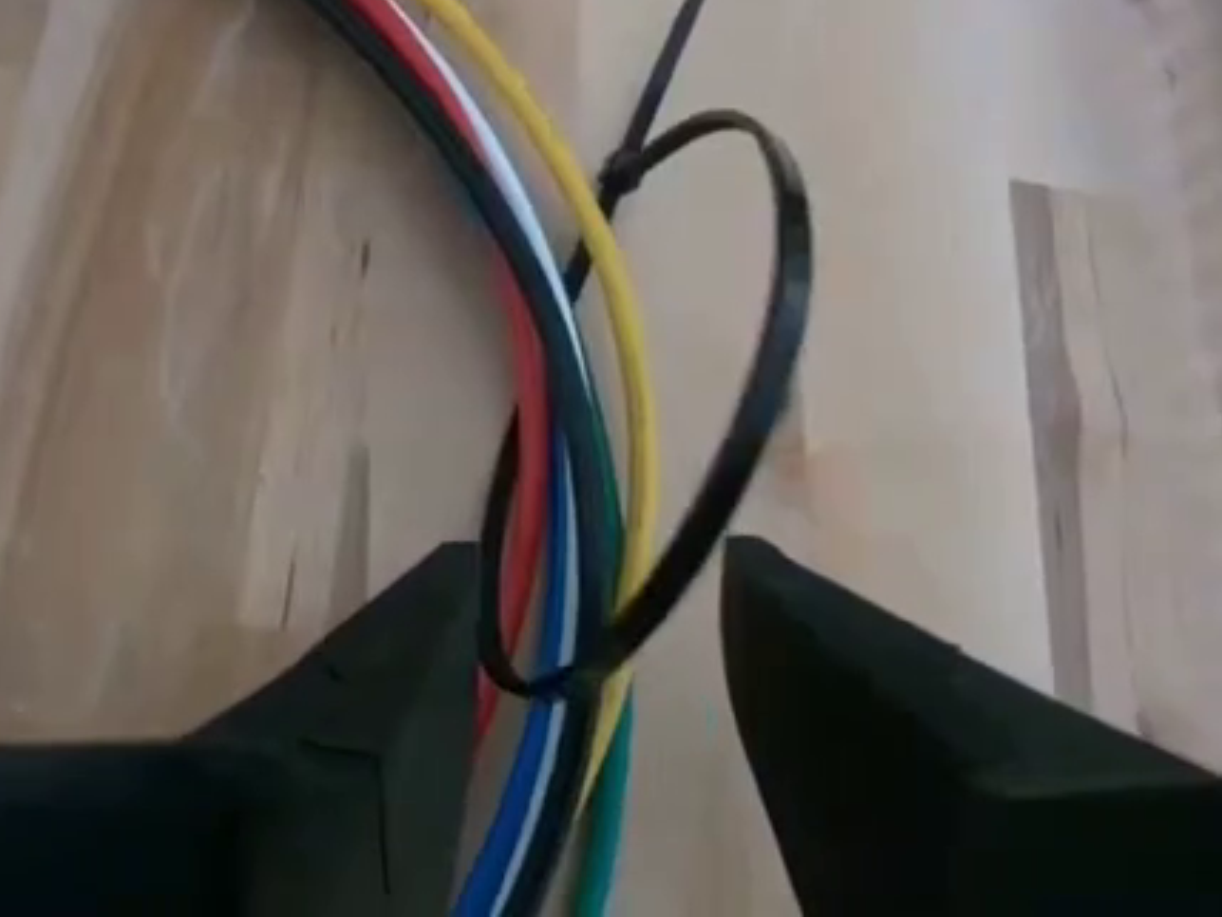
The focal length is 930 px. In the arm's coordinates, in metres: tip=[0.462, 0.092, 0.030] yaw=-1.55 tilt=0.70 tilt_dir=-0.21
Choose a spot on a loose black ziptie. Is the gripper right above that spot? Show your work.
Loose black ziptie: pixel (693, 380)
Spot straight below the gripper: (542, 598)
Gap right in the image ≈ 0.028 m
Gap up in the image ≈ 0.037 m
Image right, in the arm's axes = (cos(yaw), sin(yaw)) = (cos(-1.55), sin(-1.55)) = (0.021, -1.000)
Image up, in the arm's axes = (-sin(yaw), cos(yaw)) = (1.000, 0.021)
Move = gap right × image right + gap up × image up = 0.028 × (0.021, -1.000) + 0.037 × (1.000, 0.021) = (0.038, -0.027) m
Goal = tip + move = (0.462, 0.092) + (0.038, -0.027) = (0.500, 0.065) m
Distance to move = √(0.038² + (-0.027)²) = 0.047 m
Lined up (within 0.02 m)? 0.047 ≥ 0.02, so no
